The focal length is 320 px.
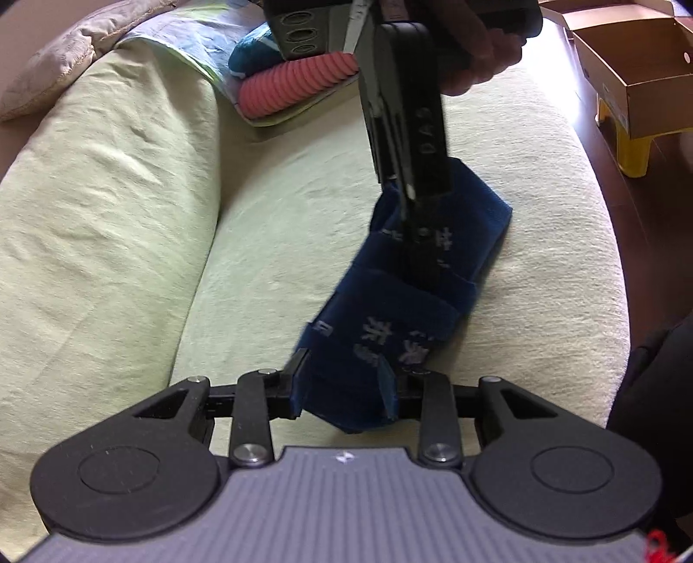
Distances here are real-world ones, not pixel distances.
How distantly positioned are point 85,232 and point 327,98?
43.8cm

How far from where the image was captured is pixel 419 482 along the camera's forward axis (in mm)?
51

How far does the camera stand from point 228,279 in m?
0.402

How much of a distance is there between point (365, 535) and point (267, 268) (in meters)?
0.325

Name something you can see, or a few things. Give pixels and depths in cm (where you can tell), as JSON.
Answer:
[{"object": "open cardboard box", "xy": [637, 73]}, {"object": "pink ribbed roll", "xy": [294, 82], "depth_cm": 48.3}, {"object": "pale green sofa seat", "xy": [282, 208], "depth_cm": 38.9}, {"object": "dark blue shopping bag", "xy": [402, 298], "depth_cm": 15.4}]

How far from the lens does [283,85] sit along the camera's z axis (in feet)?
1.614

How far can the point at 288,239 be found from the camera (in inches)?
13.62

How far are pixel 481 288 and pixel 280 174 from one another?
0.354m

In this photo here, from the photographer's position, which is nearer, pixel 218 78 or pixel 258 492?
pixel 258 492

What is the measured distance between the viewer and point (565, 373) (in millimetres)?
138

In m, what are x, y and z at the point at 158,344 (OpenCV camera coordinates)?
(-0.286, 0.090, 0.409)

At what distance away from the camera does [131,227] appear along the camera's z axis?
1.282 ft

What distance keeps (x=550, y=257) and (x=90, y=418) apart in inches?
21.27

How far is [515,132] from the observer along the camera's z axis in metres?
0.224

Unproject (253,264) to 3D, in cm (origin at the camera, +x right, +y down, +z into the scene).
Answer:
(-11.6, -2.4, 37.2)

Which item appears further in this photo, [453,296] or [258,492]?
[453,296]

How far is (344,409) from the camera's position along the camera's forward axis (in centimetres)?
15.5

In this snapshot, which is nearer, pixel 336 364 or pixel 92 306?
pixel 336 364
